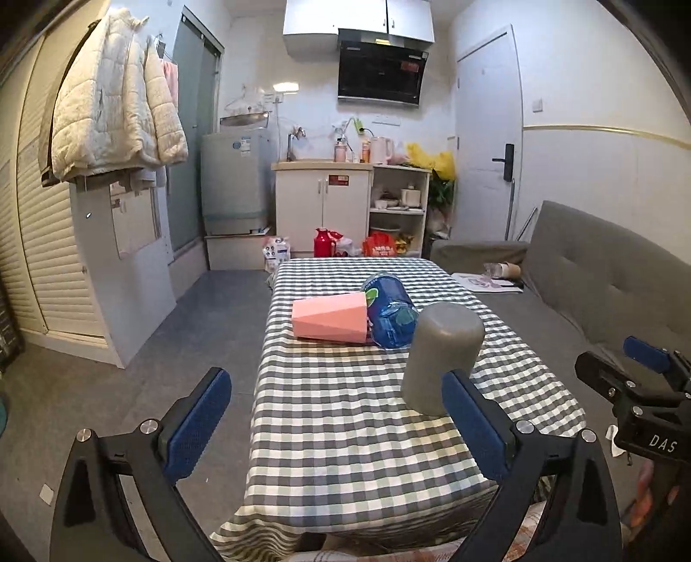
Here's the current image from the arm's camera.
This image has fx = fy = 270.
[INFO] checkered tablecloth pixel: x=346, y=411
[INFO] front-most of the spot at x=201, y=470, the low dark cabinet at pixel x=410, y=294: Not found.
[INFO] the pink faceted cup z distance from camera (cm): 33.3
